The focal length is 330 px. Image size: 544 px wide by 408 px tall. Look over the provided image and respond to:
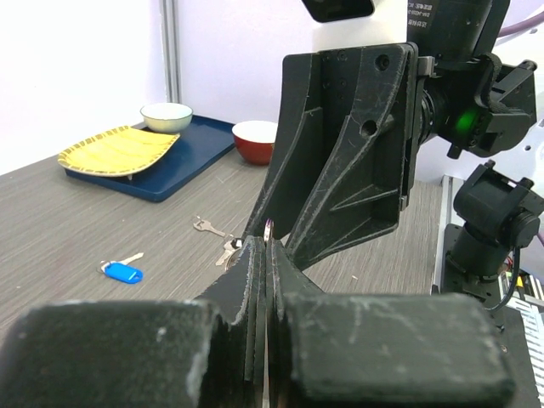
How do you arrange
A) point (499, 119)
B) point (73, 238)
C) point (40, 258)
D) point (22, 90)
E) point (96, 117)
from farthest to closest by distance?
point (96, 117)
point (22, 90)
point (73, 238)
point (40, 258)
point (499, 119)

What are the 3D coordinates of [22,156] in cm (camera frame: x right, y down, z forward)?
(-46.2, -9.0, 60.9)

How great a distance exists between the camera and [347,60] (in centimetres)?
18.9

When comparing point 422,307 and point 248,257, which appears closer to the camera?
point 422,307

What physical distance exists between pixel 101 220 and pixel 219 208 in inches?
6.93

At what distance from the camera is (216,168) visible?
2.149 feet

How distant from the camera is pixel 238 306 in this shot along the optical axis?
0.246 ft

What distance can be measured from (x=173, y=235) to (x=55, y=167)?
0.306m

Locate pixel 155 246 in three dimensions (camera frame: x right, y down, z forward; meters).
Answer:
(-0.160, 0.055, 0.455)

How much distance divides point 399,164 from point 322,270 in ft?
0.938

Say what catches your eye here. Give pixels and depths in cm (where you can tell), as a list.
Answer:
- black-headed key (228, 250): 46.2 cm
- keyring (270, 229)
- silver key (204, 226): 50.0 cm

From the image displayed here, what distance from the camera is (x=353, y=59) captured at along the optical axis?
0.186m

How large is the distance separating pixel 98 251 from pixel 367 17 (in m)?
0.414

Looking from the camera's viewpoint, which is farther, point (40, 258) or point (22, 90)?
point (22, 90)

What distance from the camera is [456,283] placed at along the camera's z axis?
43.7 cm

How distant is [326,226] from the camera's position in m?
0.167

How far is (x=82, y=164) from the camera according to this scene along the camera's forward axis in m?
0.578

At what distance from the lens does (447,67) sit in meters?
0.228
